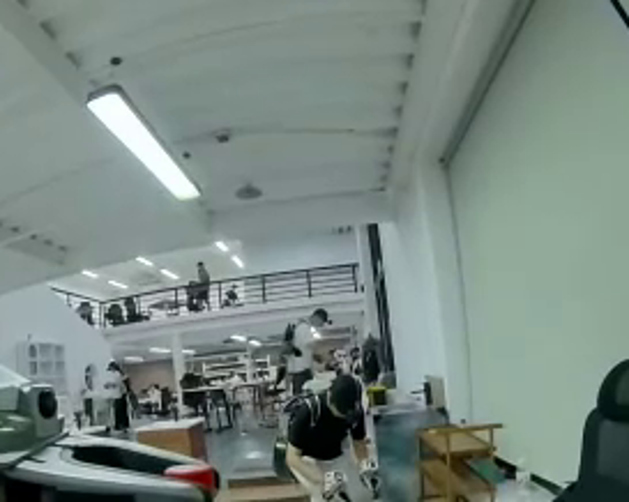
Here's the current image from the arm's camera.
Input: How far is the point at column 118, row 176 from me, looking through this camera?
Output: 2.92 m
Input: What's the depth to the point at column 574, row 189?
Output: 1.16 m
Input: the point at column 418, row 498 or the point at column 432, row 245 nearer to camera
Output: the point at column 418, row 498
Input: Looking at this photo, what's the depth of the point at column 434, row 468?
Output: 1.85 m
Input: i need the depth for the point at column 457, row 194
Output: 2.44 m
